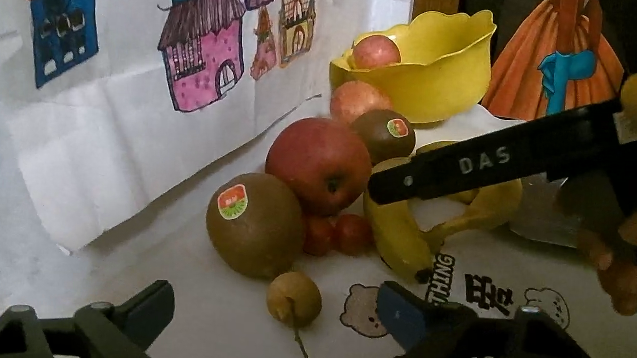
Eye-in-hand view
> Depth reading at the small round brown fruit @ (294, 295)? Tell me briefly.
The camera is 7.0 in from the small round brown fruit @ (294, 295).
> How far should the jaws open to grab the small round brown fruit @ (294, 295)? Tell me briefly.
The small round brown fruit @ (294, 295): about 1.2 in.
